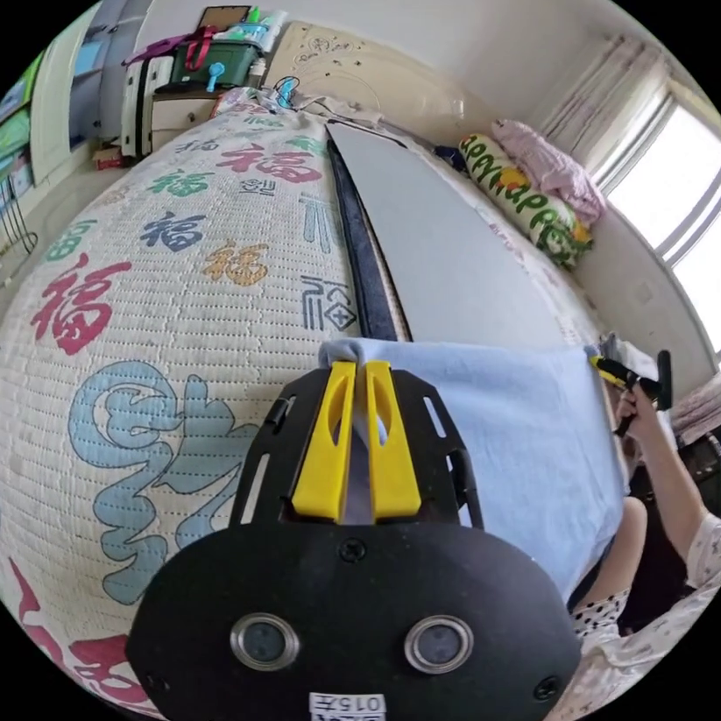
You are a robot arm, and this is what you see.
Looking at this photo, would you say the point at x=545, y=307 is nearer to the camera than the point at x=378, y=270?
No.
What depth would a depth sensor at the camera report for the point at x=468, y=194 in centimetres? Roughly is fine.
About 136 centimetres.
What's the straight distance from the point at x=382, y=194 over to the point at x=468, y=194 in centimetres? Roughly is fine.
About 113 centimetres.
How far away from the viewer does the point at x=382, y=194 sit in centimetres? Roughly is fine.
About 67 centimetres.
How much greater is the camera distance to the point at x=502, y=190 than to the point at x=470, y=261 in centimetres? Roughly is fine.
About 93 centimetres.
